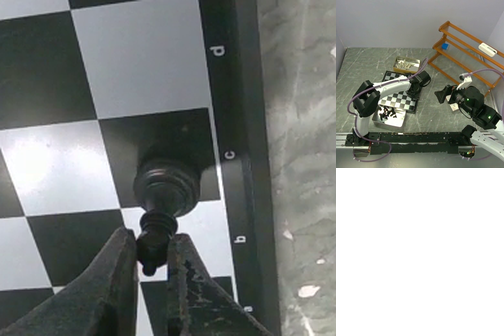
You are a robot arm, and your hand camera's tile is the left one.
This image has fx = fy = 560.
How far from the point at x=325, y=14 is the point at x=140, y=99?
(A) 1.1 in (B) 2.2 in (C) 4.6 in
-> (B)
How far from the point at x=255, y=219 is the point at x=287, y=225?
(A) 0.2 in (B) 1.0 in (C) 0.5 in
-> (B)
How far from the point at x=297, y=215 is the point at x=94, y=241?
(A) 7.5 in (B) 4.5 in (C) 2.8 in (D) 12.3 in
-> (C)
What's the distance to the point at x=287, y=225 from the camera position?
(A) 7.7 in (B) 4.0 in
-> (A)
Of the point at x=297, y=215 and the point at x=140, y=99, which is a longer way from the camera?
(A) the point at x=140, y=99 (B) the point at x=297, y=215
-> (B)
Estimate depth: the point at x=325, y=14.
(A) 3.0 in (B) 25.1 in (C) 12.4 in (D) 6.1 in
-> (D)
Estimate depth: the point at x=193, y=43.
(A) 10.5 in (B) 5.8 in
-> (B)
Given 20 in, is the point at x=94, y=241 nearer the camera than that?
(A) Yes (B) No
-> (A)
